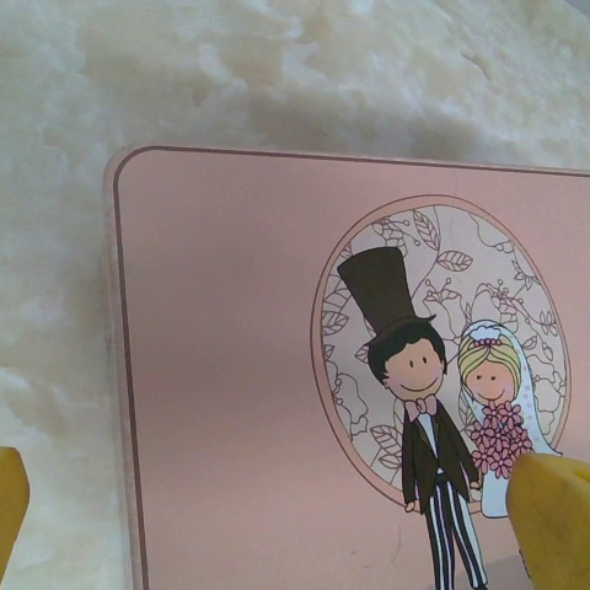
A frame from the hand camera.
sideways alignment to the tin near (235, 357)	10 mm to the left
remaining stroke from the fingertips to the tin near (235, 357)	56 mm
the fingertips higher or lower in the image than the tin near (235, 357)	lower
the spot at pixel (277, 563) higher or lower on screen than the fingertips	lower
